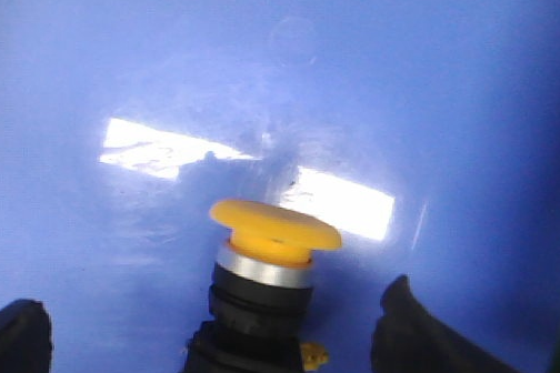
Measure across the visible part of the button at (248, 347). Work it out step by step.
Real span: about 4.0 cm
Edge pixels: (194, 335), (320, 364)
Span in the image = sqrt((320 - 194)^2 + (364 - 335)^2) = 129 px
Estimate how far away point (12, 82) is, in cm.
18.1
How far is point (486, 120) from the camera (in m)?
0.172
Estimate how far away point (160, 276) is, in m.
0.180
